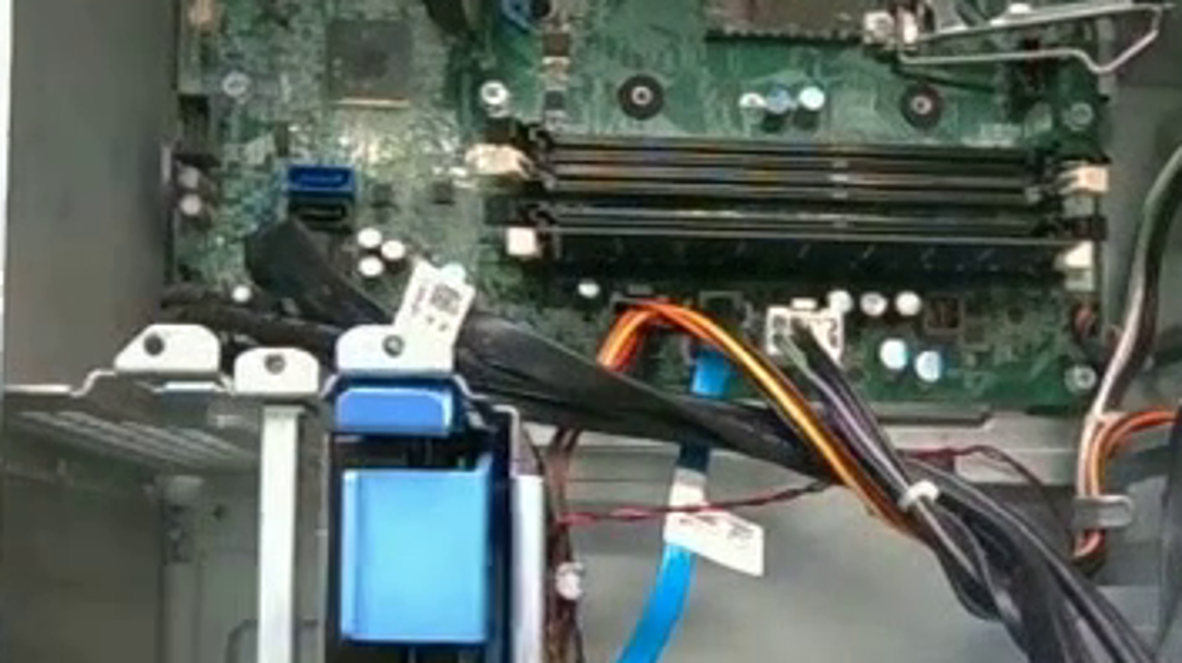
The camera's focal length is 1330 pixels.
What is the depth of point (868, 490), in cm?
29.7
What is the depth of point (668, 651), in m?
0.36
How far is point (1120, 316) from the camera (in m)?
0.36
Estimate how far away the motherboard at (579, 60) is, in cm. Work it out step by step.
Actual size: about 23.5 cm
Edges: (182, 60), (1076, 60)
Size in the image = 1076 - 182 = 894 px
Depth = focal length * actual size / size in the image = 1330 * 23.5 / 894 = 35.0 cm
